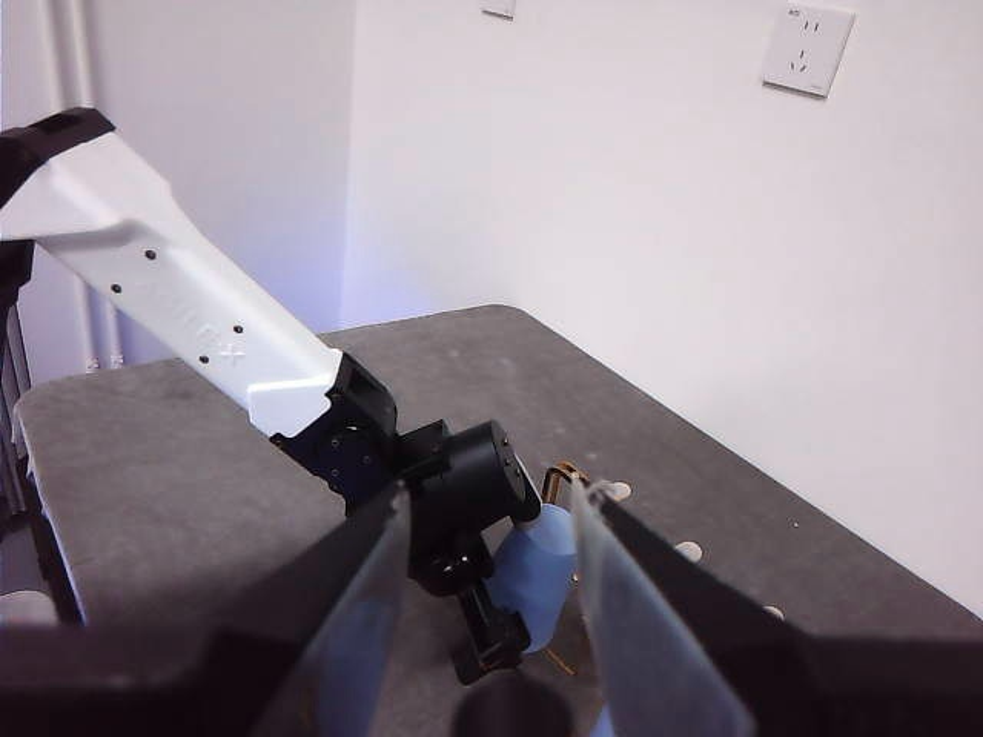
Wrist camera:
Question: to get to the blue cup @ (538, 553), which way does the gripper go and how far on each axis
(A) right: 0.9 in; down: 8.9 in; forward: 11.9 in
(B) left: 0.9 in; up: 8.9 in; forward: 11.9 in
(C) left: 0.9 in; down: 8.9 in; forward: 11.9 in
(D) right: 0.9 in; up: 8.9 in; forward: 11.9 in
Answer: (A) right: 0.9 in; down: 8.9 in; forward: 11.9 in

